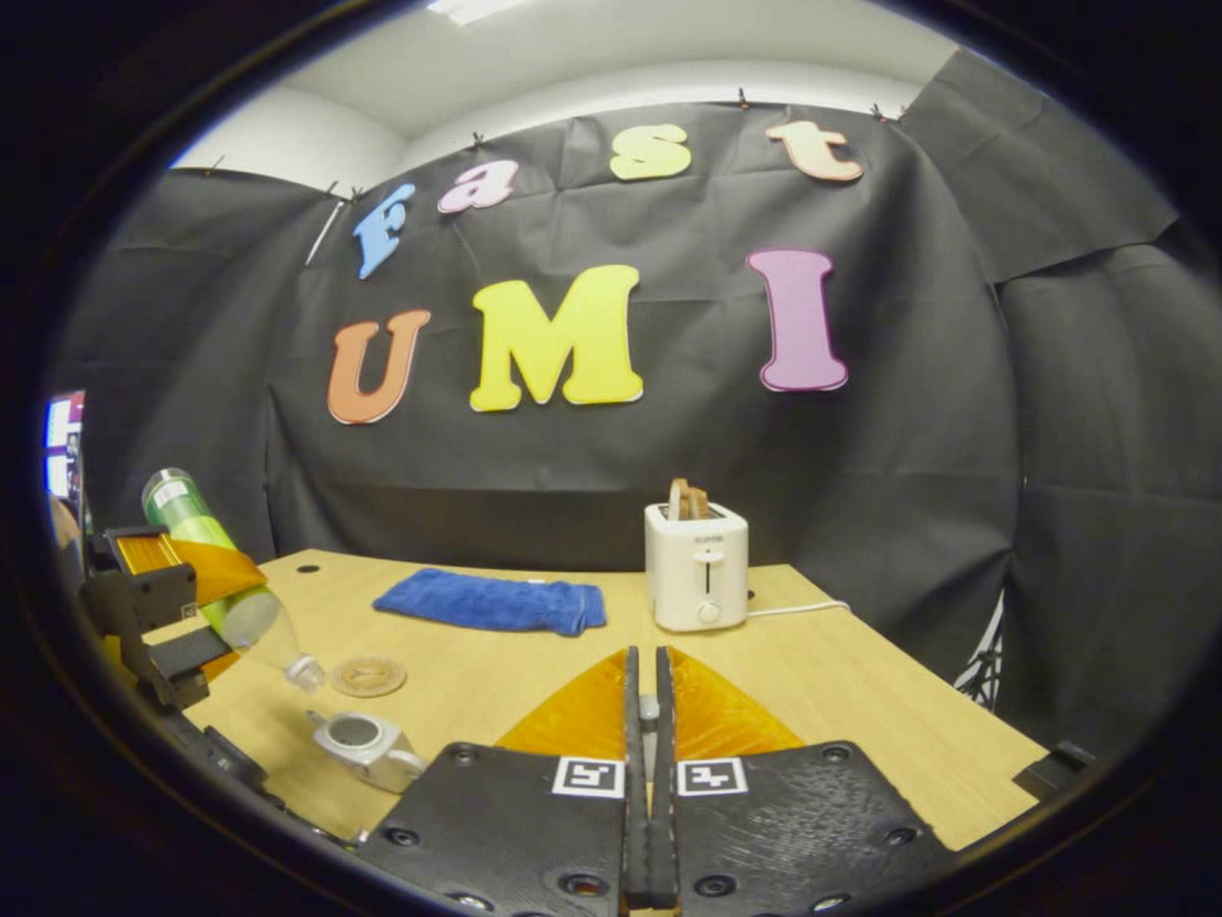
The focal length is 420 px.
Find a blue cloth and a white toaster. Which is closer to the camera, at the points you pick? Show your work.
Blue cloth: pixel (480, 603), depth ≈ 60.8 cm
White toaster: pixel (695, 545), depth ≈ 50.6 cm
Compare the depths: 50.6 < 60.8
Answer: white toaster
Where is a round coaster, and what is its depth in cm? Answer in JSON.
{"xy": [368, 676], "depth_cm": 36.1}
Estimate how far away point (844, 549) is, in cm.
70.6
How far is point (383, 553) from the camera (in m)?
0.892
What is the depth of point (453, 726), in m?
0.304
